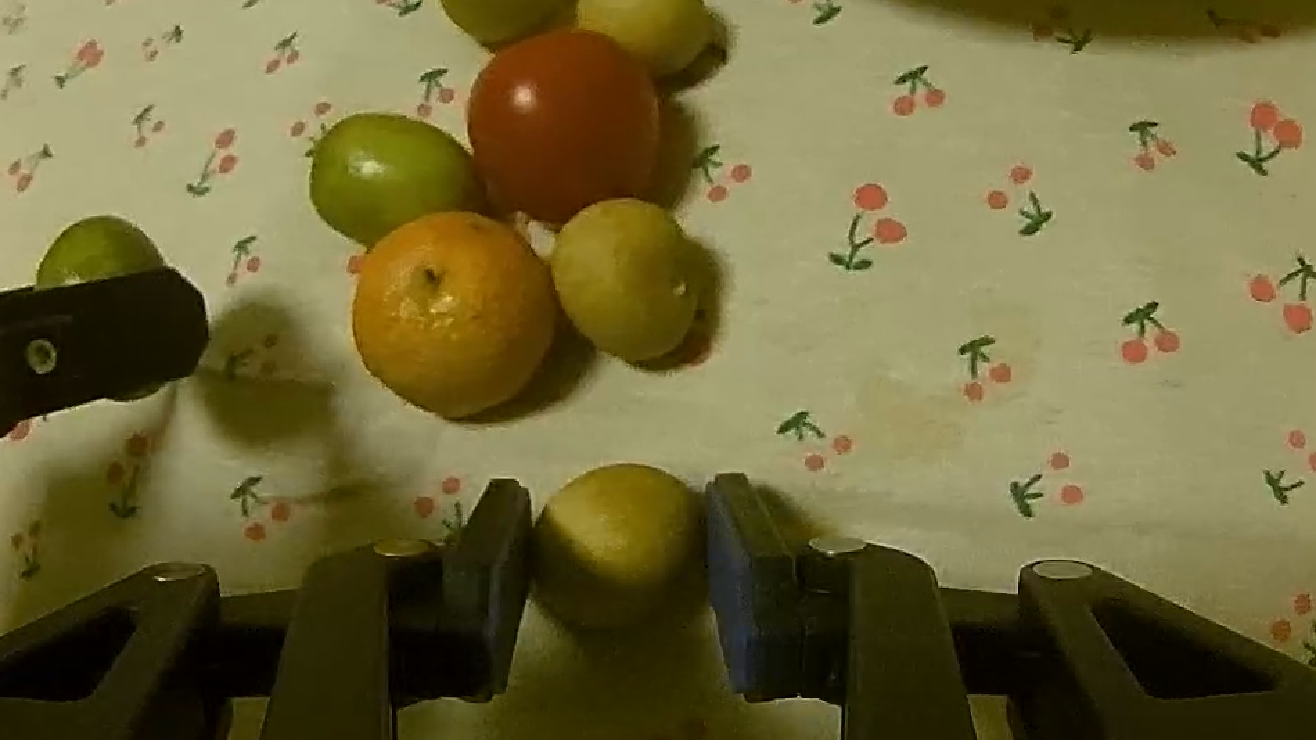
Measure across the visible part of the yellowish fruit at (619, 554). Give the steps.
True size ≈ 2.2 cm
Opposite edges: (619, 464), (619, 629)
Size in pixels = 629 − 464 = 165 px
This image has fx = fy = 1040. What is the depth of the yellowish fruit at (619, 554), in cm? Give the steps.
Depth = focal length × true size / size in pixels = 1040 × 2.2 / 165 = 13.9 cm
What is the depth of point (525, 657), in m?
0.165
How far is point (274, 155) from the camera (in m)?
0.230
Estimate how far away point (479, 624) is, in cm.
9.5
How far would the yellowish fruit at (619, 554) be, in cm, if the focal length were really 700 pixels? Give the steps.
Depth = focal length × true size / size in pixels = 700 × 2.2 / 165 = 9.3 cm
